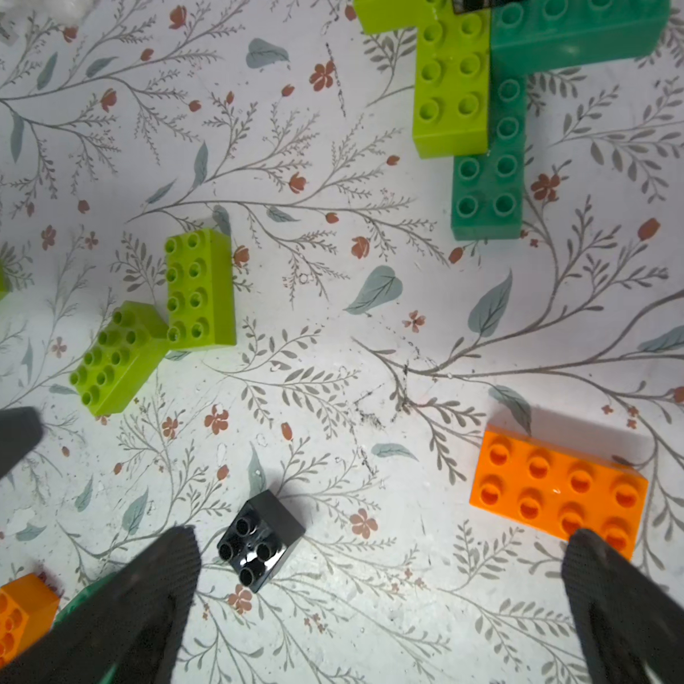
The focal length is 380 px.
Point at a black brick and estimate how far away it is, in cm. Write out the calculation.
Pixel: (260, 540)
Opposite edges: (232, 521), (284, 558)
Size in pixels = sqrt((284 - 232)^2 + (558 - 521)^2) = 64 px
Real size ≈ 3.3 cm
Distance from the camera = focal length * real size / size in pixels = 380 * 3.3 / 64 = 19.6 cm
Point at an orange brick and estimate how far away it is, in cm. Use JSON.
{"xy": [560, 488], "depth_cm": 16.0}
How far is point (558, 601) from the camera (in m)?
0.175
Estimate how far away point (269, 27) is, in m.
0.243
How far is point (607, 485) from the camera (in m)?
0.154
